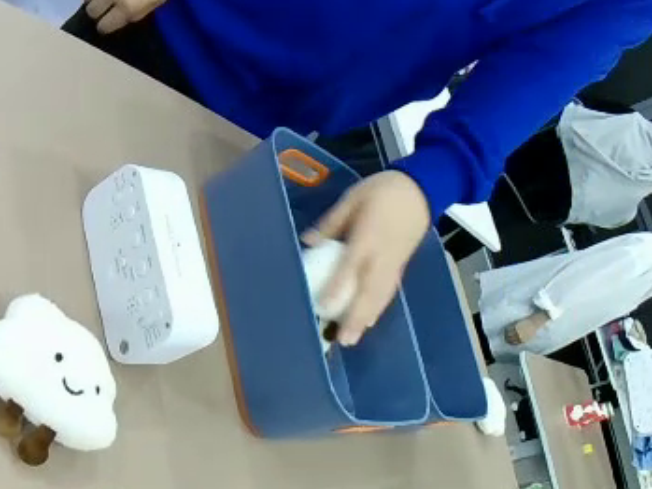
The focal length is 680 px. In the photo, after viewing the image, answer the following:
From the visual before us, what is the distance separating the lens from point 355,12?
2.370 ft

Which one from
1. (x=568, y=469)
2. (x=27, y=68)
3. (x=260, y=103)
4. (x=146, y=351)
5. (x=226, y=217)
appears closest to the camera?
(x=146, y=351)

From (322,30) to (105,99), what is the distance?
28.4 cm

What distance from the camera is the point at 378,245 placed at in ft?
2.054

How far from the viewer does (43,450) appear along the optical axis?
0.362 metres

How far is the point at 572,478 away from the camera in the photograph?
2.042m

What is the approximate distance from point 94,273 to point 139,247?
0.165 ft

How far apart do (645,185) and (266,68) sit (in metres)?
2.852

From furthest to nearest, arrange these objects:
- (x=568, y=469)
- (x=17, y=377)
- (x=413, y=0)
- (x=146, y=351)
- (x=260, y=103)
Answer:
(x=568, y=469)
(x=260, y=103)
(x=413, y=0)
(x=146, y=351)
(x=17, y=377)

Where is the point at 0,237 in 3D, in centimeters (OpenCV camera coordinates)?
(-21.5, -0.9, 41.5)

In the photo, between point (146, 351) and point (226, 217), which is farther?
point (226, 217)

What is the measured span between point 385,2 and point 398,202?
23.3cm

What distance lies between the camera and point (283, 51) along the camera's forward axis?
0.771 metres

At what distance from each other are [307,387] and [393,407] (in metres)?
0.191

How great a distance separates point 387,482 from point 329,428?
0.244 meters

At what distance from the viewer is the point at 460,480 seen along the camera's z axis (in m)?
0.910

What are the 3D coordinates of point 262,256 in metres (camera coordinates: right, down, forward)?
(-0.054, 0.010, 0.573)

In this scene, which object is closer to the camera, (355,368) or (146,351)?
(146,351)

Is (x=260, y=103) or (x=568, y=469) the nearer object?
(x=260, y=103)

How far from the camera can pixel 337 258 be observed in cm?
62.1

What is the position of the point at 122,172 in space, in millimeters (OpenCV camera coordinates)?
(-144, -53, 468)

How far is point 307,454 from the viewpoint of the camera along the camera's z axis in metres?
0.614

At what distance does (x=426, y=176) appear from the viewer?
68.6 centimetres
